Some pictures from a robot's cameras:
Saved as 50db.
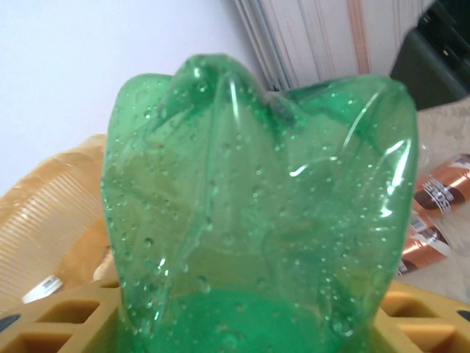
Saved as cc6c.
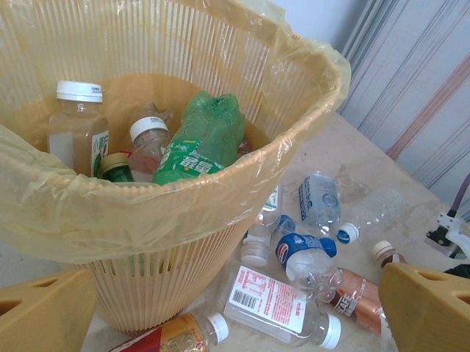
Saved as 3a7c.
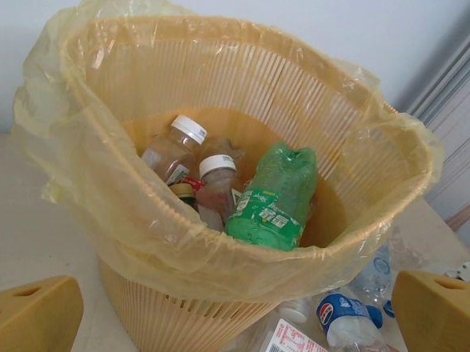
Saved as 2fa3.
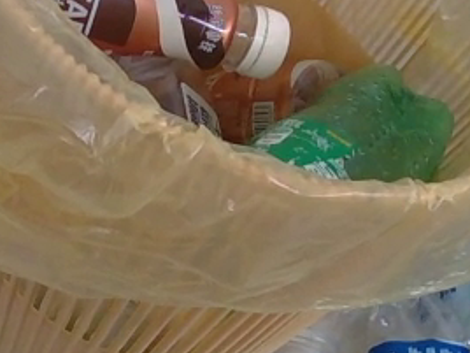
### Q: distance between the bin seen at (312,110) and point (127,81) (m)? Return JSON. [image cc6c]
{"answer_m": 0.245}

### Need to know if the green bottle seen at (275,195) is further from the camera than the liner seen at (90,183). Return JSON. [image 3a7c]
{"answer": true}

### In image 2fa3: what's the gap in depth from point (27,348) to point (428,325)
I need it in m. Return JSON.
{"answer_m": 0.247}

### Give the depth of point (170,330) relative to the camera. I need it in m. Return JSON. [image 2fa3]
{"answer_m": 0.190}

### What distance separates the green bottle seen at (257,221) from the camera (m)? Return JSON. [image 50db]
{"answer_m": 0.057}

